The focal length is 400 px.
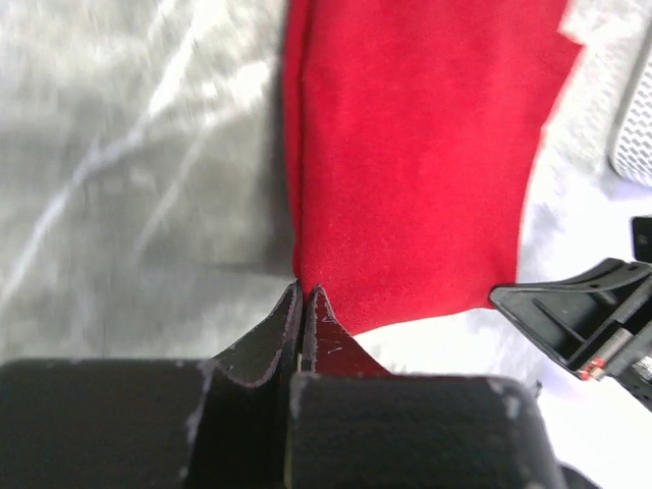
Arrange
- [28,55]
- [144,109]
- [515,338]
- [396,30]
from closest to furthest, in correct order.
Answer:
[28,55] → [144,109] → [396,30] → [515,338]

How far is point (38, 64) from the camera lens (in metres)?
0.11

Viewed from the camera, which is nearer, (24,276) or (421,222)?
(24,276)

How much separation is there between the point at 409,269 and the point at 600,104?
38.7 centimetres

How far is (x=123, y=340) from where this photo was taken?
153mm

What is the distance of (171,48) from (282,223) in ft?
0.28

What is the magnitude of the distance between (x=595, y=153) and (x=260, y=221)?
0.51 metres

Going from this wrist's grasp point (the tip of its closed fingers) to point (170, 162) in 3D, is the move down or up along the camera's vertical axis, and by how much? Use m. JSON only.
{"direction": "up", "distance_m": 0.048}

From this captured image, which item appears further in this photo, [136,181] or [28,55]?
[136,181]

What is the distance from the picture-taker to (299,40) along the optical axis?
16.2 centimetres

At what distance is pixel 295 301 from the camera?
12.4 centimetres

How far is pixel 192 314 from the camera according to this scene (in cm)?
17.1

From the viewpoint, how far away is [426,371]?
36.0cm

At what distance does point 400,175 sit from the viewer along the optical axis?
222mm

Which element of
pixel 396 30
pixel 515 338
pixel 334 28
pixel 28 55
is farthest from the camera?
pixel 515 338

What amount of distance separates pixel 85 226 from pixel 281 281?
0.307 feet

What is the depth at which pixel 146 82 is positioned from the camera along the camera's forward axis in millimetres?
130

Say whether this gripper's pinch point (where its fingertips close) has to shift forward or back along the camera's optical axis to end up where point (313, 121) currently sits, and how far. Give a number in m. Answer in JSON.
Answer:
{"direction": "forward", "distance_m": 0.025}

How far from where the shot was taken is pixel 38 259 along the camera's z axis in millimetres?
125

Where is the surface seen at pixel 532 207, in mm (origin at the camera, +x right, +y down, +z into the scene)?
(216, -41, 411)

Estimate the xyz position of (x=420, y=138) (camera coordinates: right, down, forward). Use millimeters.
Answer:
(54, -62, 225)

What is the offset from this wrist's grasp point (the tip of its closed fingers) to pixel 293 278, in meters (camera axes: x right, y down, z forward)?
(-0.010, -0.001, 0.057)

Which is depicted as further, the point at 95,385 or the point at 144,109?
the point at 144,109

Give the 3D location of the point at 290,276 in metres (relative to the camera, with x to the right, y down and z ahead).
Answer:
(-0.017, 0.015, 0.204)

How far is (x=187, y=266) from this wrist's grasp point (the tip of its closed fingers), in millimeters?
52

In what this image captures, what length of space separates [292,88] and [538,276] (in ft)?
1.50

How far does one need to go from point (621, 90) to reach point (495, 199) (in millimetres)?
357
